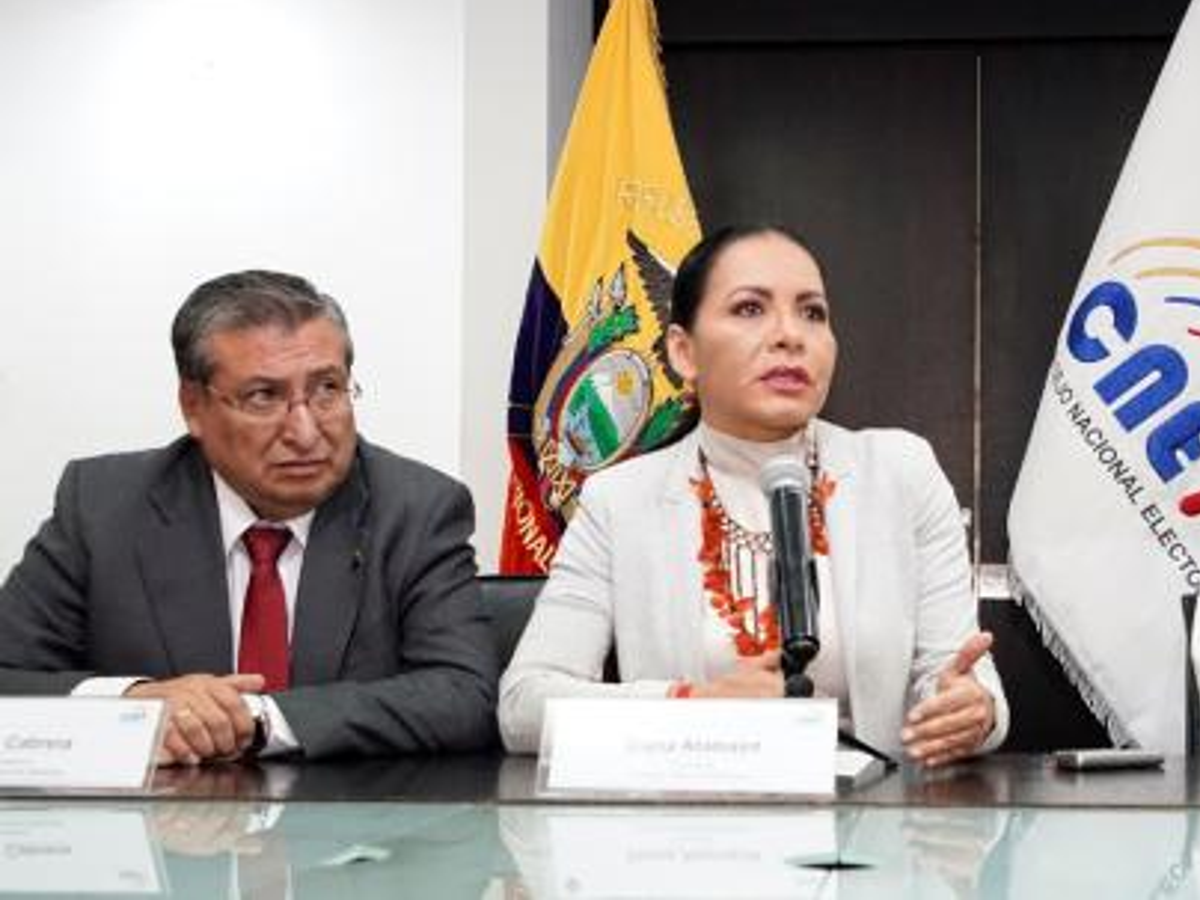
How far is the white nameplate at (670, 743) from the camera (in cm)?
172.9
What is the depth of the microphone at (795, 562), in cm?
183.5
